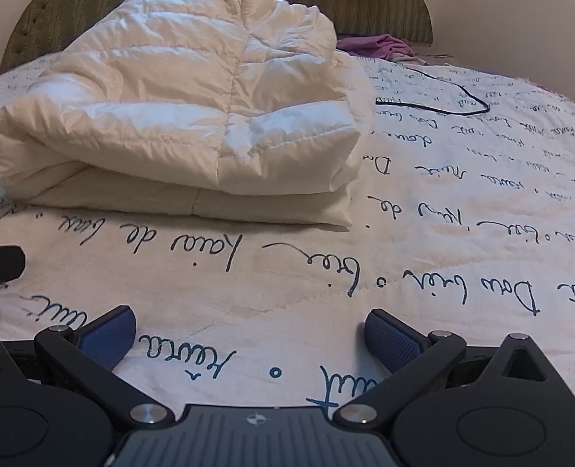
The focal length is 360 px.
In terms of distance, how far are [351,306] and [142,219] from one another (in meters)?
0.126

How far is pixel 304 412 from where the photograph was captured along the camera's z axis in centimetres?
6.0

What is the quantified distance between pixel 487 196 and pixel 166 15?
0.294 metres

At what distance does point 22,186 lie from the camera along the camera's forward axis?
17.8 centimetres

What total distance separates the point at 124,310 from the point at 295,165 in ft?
0.329

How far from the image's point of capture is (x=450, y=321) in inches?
6.05

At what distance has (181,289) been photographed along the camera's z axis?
0.160m

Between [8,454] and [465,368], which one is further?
[465,368]

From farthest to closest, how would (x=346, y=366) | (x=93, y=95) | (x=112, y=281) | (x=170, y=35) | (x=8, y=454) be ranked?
(x=170, y=35)
(x=93, y=95)
(x=112, y=281)
(x=346, y=366)
(x=8, y=454)

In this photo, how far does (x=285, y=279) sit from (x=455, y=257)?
0.100 metres

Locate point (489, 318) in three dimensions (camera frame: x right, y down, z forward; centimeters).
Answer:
(10.0, 4.2, 15.3)

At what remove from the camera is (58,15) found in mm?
738

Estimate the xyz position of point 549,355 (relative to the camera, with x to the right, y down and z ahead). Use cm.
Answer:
(12.7, 5.8, 13.0)

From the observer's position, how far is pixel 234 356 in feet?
0.439

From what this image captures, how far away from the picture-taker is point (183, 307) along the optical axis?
15.2cm

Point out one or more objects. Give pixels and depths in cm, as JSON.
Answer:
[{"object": "bed", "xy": [475, 240], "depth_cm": 20.3}, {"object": "cream puffer jacket", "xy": [182, 116], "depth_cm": 18.6}]

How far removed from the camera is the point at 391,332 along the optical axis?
11.4 centimetres

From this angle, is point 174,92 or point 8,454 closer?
point 8,454
